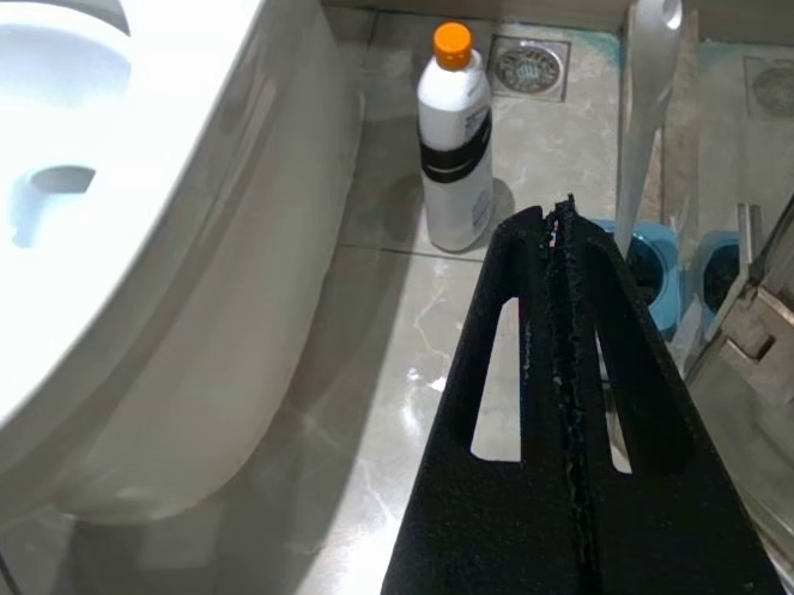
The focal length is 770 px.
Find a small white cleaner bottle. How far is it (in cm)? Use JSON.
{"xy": [452, 85], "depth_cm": 64.1}
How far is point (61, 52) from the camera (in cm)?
55.3
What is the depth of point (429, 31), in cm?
99.1
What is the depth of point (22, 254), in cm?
59.4
